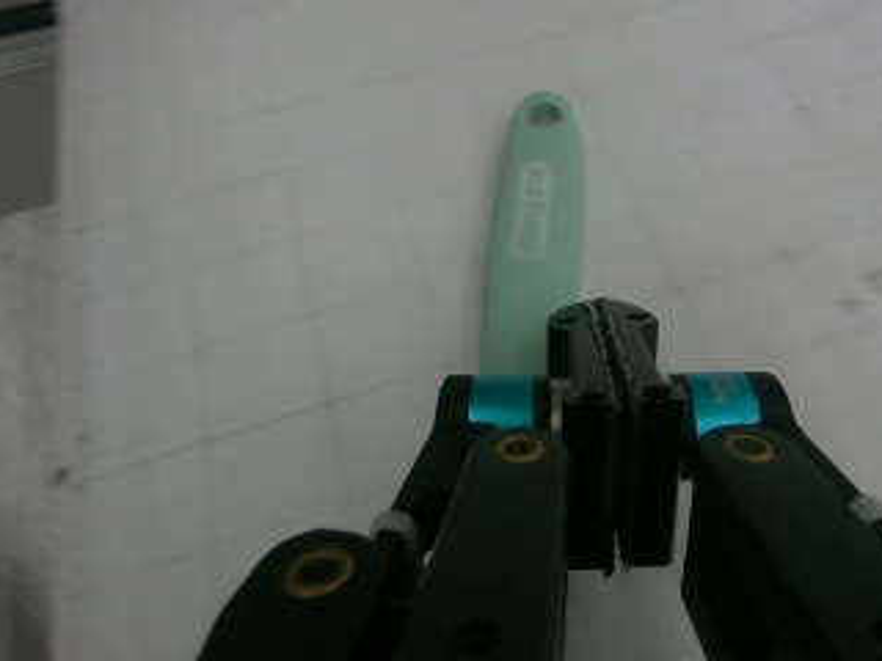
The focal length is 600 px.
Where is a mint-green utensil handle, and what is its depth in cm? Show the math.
Location: (538, 207)
Edges: (490, 230), (583, 237)
Span in pixels = sqrt((583 - 490)**2 + (237 - 230)**2) = 93 px
Real span ~ 2.0 cm
Distance = focal length * real span / span in pixels = 600 * 2.0 / 93 = 12.9 cm
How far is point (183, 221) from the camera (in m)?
0.133
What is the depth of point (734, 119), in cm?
14.0
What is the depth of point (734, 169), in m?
0.134
